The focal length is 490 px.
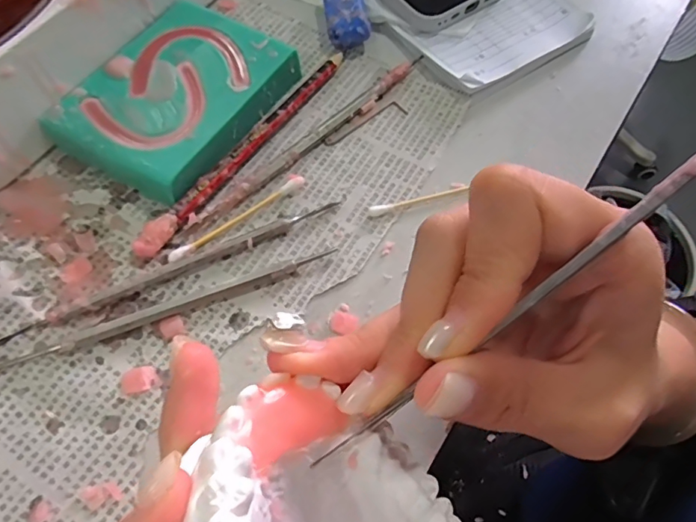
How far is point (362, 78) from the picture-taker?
0.932 ft

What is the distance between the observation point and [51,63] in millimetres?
238

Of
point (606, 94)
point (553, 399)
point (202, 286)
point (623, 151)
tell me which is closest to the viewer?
point (553, 399)

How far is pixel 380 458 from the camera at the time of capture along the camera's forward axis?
4.92 inches

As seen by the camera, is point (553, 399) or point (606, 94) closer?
point (553, 399)

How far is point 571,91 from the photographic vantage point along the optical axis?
285mm

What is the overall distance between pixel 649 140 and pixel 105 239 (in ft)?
5.582

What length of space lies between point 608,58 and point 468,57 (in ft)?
0.318

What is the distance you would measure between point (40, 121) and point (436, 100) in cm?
20.0

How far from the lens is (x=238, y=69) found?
0.258 m

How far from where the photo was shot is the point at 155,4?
0.273 meters

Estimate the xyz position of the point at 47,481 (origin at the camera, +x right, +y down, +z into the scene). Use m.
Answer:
(-0.111, 0.082, 0.191)

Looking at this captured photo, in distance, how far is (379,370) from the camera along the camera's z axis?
125mm

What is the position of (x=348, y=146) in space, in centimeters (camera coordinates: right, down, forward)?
(0.1, -6.1, 26.1)

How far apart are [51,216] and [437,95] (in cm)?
20.7

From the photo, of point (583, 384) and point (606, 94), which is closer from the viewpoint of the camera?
point (583, 384)

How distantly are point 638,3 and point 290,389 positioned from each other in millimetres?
363

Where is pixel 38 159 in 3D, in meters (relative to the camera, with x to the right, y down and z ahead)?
(-0.153, -0.050, 0.256)

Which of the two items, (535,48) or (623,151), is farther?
(623,151)

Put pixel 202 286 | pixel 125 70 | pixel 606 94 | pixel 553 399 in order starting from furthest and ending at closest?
pixel 606 94, pixel 125 70, pixel 202 286, pixel 553 399

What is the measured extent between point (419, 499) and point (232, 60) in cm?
22.9

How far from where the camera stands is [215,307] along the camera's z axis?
221 mm

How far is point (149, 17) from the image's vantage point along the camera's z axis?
0.272 m
